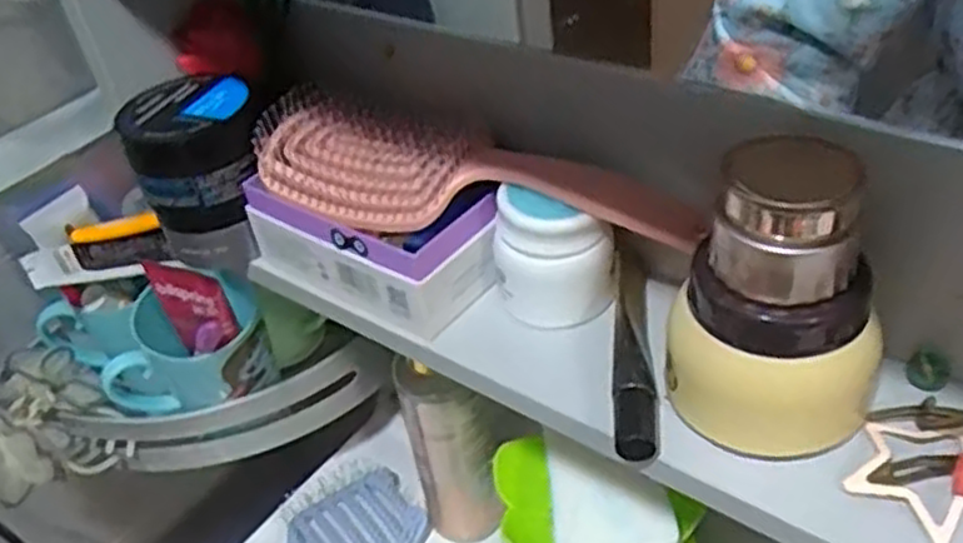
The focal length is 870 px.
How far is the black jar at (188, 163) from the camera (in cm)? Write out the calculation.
Edge pixels: (191, 76), (192, 266)
Actual span parallel to the image plane ≈ 10.3 cm
Apparent span = sqrt((192 - 191)^2 + (266 - 76)^2) = 190 px
Depth = focal length * actual span / apparent span = 870 * 10.3 / 190 = 47.2 cm
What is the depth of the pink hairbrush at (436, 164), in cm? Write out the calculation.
Edge pixels: (256, 126), (696, 249)
Actual span parallel to the image plane ≈ 21.6 cm
Apparent span = sqrt((696 - 256)^2 + (249 - 126)^2) = 457 px
Depth = focal length * actual span / apparent span = 870 * 21.6 / 457 = 41.1 cm
